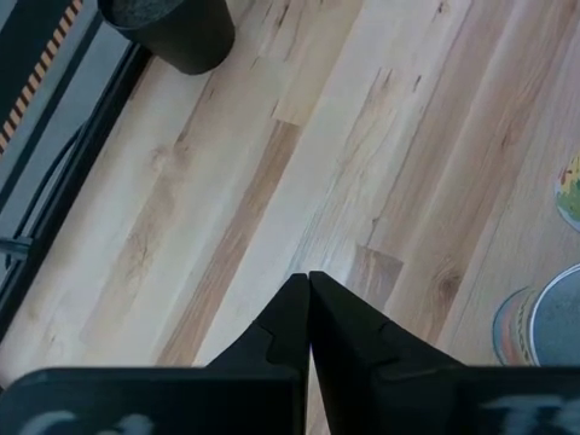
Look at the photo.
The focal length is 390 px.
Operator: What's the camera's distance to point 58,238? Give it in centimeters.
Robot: 43.5
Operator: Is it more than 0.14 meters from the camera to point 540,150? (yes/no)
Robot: yes
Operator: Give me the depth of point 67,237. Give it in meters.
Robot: 0.431
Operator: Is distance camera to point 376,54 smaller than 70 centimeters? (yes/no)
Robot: yes
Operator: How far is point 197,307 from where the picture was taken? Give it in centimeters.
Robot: 36.3
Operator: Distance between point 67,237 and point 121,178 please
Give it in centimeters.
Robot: 9.3
